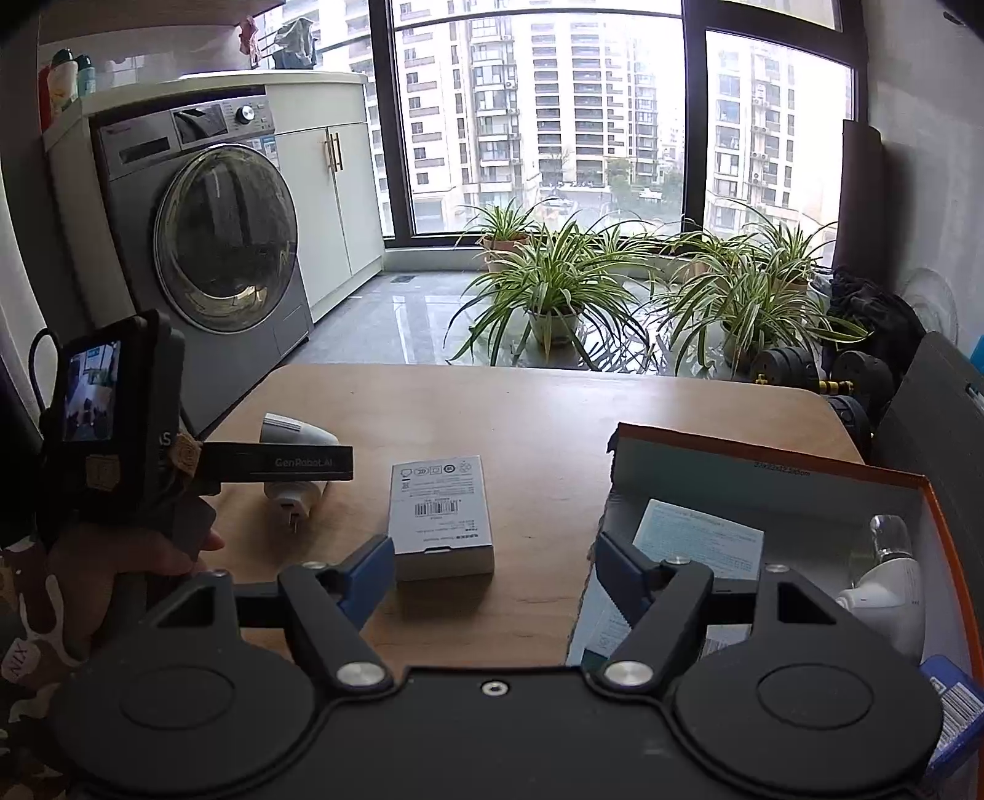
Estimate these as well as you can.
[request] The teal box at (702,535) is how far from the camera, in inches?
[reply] 8.4 in
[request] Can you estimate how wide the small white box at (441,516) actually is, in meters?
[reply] 0.057 m
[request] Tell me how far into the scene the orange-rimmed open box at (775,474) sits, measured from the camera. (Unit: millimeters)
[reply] 239 mm
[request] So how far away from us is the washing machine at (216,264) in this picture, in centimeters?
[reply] 90.3 cm
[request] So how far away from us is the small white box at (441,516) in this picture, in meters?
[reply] 0.250 m
